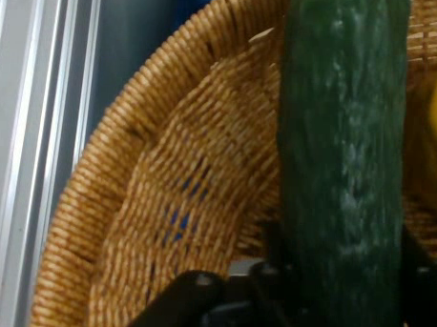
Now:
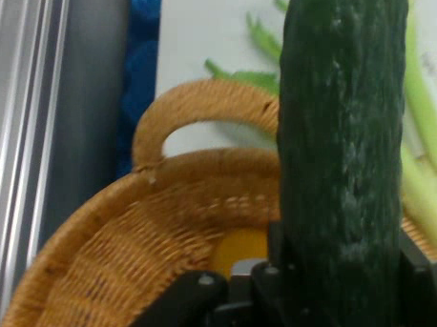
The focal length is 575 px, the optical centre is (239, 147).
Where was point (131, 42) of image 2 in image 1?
out of view
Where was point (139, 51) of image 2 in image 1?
out of view
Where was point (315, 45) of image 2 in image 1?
moved
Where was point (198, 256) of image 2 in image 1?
hidden
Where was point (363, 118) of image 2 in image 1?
moved
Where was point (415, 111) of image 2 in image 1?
out of view
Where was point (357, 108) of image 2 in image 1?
moved
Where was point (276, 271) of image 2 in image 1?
on the gripper
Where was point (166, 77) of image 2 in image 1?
out of view
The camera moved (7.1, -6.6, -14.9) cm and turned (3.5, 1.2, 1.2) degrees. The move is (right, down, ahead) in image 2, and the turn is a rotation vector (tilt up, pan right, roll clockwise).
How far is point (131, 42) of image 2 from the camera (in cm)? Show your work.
Match in image 1: out of view, so can't triangulate
Estimated depth ~ 70.8 cm
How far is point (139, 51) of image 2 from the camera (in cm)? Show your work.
Match in image 1: out of view, so can't triangulate
Estimated depth ~ 67.3 cm
